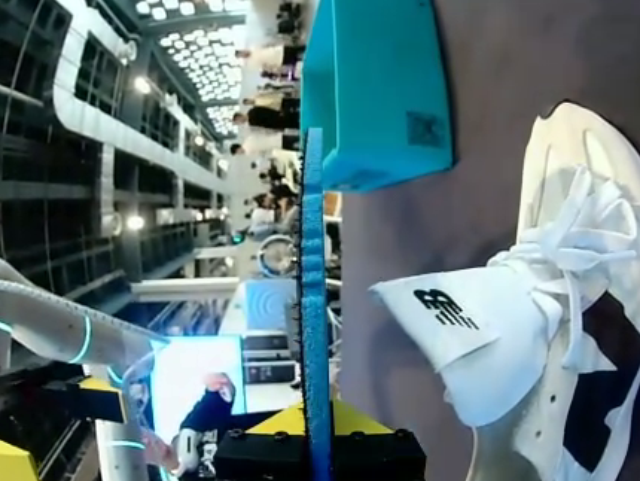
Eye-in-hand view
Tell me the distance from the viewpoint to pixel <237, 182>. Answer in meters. The camera is 7.412 meters from pixel <237, 182>.
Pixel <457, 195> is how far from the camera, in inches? 13.3 inches, roughly.
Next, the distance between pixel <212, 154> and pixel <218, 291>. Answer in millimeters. Roughly 3967 millimeters.
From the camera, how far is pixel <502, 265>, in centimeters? Approximately 12.7 centimeters.
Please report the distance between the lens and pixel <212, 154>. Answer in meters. It's roughly 8.021 meters from the lens.
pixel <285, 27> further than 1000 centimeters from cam No.
